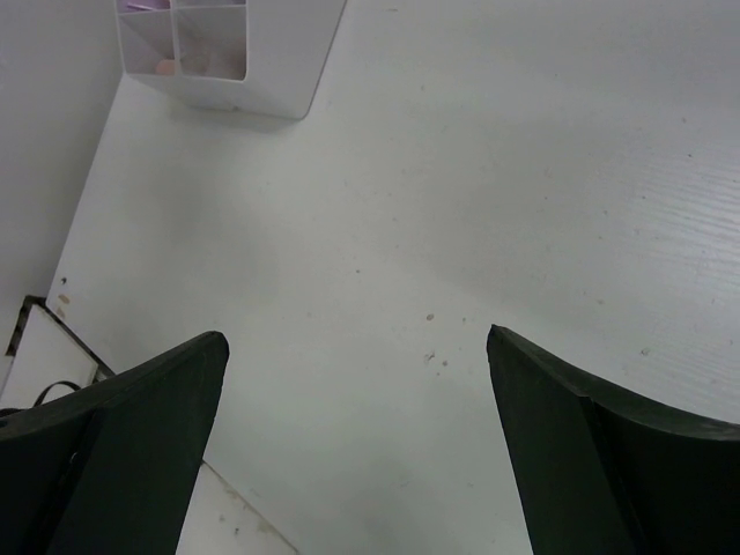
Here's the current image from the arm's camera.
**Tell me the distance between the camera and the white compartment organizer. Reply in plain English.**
Roughly 349mm.

